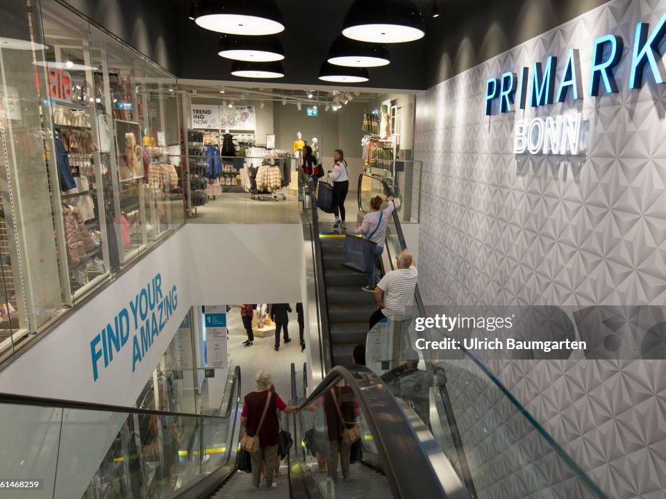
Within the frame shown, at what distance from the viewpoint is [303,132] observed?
2221 cm

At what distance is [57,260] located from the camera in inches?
160

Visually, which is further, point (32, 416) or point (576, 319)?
point (576, 319)

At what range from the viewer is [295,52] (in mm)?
9184

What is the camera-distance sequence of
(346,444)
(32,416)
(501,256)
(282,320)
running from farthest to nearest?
1. (282,320)
2. (501,256)
3. (346,444)
4. (32,416)

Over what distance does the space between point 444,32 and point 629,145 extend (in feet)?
18.0

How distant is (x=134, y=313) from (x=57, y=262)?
79.5 inches

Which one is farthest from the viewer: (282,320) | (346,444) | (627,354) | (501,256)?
(282,320)

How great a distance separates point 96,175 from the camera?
207 inches

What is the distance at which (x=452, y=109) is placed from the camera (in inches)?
306

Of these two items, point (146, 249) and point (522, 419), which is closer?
point (522, 419)

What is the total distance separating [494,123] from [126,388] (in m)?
5.58

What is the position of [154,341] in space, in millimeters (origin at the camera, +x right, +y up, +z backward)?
(-2629, -1350, -6940)

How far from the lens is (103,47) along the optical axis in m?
5.38

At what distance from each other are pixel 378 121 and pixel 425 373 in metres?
12.9

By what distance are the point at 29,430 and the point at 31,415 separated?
0.23ft

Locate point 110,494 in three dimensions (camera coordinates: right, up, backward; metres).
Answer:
(-1.41, -1.55, -2.99)

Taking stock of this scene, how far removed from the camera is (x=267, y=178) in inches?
377

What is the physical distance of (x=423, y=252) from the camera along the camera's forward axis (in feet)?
30.4

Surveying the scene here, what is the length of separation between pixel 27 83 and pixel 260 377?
11.1ft

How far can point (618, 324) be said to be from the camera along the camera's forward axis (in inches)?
149

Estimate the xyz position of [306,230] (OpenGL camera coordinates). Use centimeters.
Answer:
(-49, 36, -878)

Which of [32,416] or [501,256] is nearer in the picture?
[32,416]
